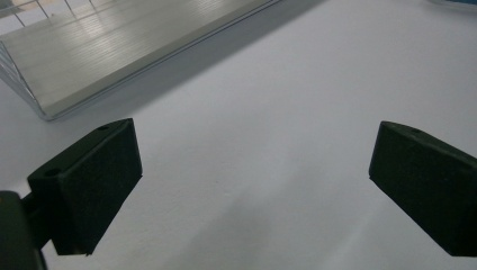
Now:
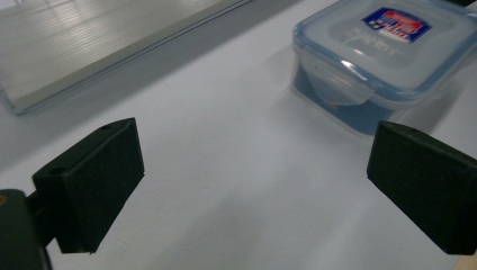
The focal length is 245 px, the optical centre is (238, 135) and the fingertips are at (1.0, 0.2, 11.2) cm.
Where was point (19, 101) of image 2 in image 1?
[49, 108]
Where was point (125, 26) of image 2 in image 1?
[146, 35]
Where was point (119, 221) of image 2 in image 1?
[142, 222]
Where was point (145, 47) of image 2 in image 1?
[165, 55]
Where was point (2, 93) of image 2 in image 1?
[34, 101]
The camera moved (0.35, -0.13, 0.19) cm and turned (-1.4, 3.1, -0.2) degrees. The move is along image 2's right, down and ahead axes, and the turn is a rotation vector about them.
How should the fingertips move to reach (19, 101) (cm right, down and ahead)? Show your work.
In image 1: (49, 108)
Lens distortion: small
With the camera's turn undone = (49, 108) rotated by (1.4, -3.1, 0.2) degrees = (26, 100)
Disparity in x = 26 - 19 = 7 px, too small to triangulate
Depth: about 17.9 cm
Right of the camera: about -16.2 cm
Down from the camera: about -2.5 cm
From the fingertips = (right, down, depth) - fingertips = (-16.2, -2.5, 17.9) - (1.0, 0.2, 11.2) = (-17.2, -2.7, 6.7) cm
Would the fingertips close on that exact spot? no
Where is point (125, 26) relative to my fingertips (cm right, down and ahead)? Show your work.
In image 1: (146, 35)
Lens distortion: small
With the camera's turn undone = (146, 35) rotated by (1.4, -3.1, 0.2) degrees = (130, 25)
Disparity in x = 130 - 125 = 5 px, too small to triangulate
Depth: about 23.3 cm
Right of the camera: about -10.9 cm
Down from the camera: about -10.5 cm
From the fingertips = (right, down, depth) - fingertips = (-10.9, -10.5, 23.3) - (1.0, 0.2, 11.2) = (-11.9, -10.7, 12.1) cm
Would the fingertips close on that exact spot? no
